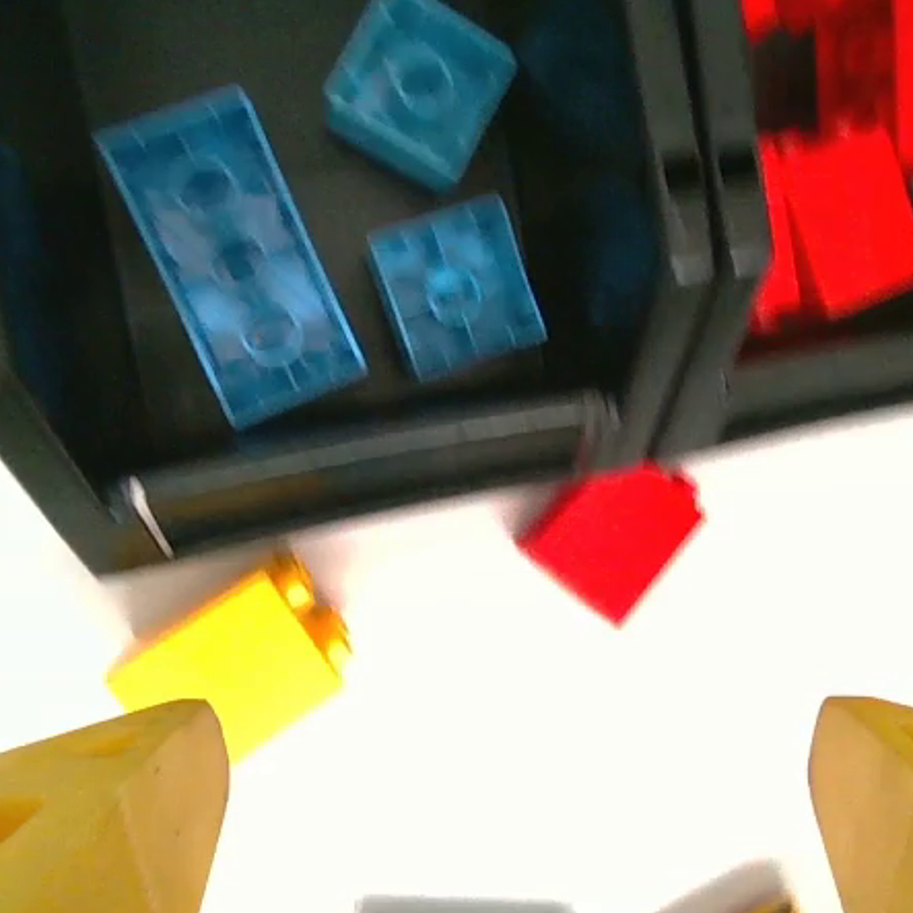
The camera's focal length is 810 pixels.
- If the blue plastic studded brick seen at column 194, row 167 drifted to the right in the image, would it gain clearance from the small blue brick seen at column 450, row 275?
- No
- Tracing a straight line with your finger from the small blue brick seen at column 450, row 275 toward the blue plastic studded brick seen at column 194, row 167, do you move right or left?
- Left
